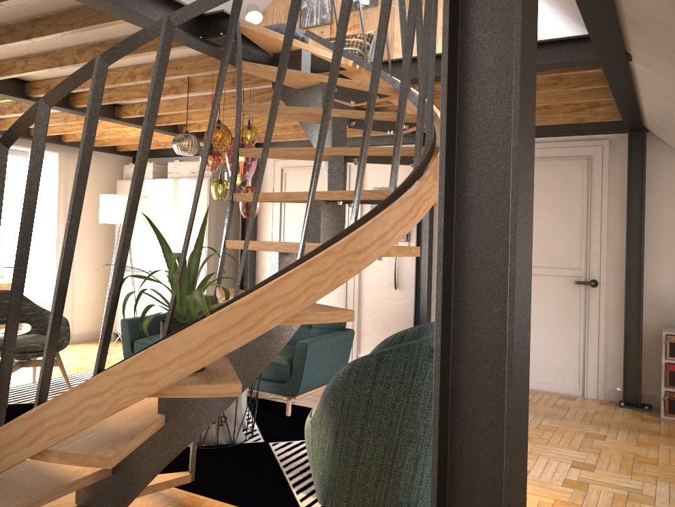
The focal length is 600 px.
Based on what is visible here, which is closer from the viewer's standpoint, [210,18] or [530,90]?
[530,90]

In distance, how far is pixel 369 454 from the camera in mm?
2800

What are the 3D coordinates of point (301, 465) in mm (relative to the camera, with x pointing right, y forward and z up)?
(-215, 3650, -1260)

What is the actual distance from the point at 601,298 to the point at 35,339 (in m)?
4.84

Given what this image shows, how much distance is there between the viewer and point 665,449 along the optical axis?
4.11 m

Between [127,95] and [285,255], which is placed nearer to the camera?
[285,255]

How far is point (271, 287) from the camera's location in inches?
77.3

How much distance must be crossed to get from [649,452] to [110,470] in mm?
3405

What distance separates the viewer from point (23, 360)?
495 centimetres

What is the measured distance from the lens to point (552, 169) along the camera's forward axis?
219 inches

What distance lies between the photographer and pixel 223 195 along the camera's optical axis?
4.22m

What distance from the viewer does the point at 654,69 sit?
305 centimetres

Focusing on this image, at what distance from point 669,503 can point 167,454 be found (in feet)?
8.66

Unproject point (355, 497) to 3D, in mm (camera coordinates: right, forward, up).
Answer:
(83, 2881, -1140)

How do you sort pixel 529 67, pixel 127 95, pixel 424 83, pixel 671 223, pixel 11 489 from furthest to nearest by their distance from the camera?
pixel 671 223, pixel 127 95, pixel 424 83, pixel 11 489, pixel 529 67

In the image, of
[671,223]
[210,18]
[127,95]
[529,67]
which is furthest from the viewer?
[671,223]

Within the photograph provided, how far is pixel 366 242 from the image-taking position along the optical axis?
2.13 m

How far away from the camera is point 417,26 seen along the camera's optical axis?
321 cm

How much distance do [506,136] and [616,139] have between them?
484cm

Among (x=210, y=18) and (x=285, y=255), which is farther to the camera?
(x=210, y=18)

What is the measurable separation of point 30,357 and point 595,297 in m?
4.75

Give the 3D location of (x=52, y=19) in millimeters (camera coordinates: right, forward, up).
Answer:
(-1486, 3103, 1218)

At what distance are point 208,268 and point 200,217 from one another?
1.91 feet
